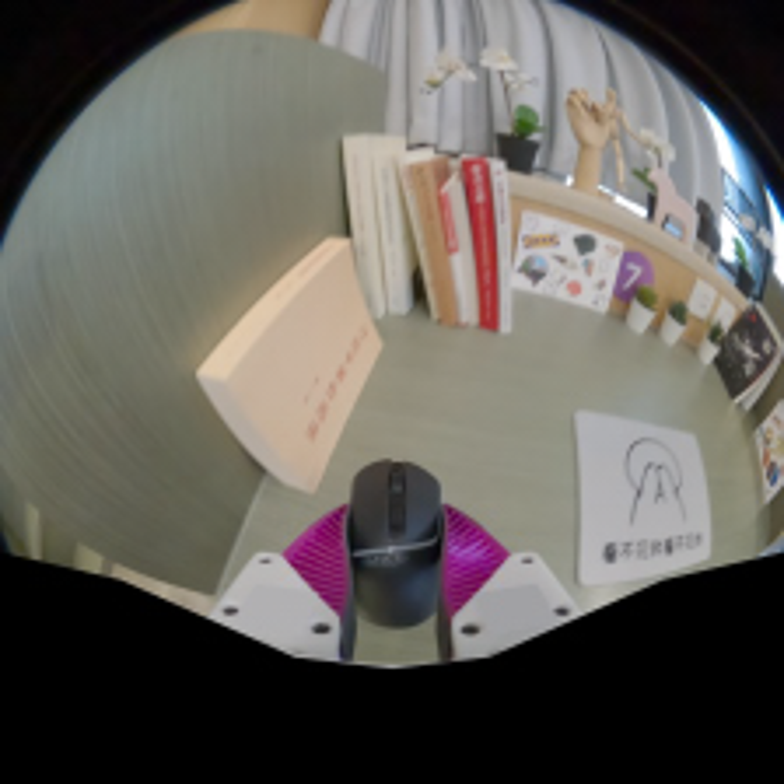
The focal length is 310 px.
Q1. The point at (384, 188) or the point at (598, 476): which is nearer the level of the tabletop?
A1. The point at (598, 476)

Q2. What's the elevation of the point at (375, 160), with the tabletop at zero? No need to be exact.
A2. 9 in

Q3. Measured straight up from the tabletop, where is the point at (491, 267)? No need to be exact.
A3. 4 in

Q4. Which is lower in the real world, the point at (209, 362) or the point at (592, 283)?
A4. The point at (592, 283)

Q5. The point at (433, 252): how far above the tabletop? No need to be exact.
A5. 4 in

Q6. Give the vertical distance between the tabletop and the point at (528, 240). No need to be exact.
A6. 4 in

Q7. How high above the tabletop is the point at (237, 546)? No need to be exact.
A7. 0 in

